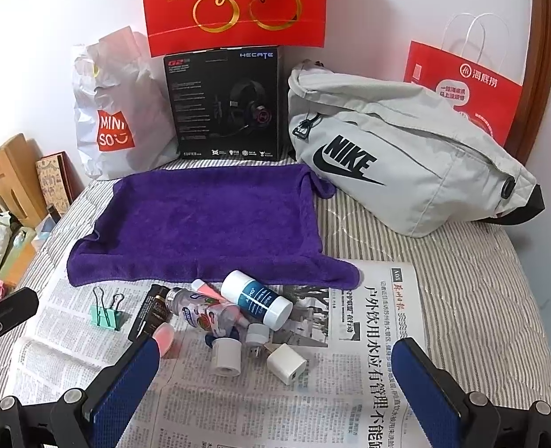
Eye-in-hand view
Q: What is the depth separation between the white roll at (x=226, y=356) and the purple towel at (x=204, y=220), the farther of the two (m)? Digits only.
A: 0.176
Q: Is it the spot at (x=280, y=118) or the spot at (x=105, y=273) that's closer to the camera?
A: spot at (x=105, y=273)
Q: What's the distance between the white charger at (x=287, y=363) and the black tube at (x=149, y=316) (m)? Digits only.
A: 0.162
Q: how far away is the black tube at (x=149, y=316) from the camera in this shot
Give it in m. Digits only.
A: 0.271
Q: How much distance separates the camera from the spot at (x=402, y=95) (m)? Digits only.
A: 0.350
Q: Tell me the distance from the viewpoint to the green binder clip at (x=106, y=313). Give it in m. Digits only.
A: 0.272
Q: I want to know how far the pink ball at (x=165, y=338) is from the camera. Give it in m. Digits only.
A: 0.245
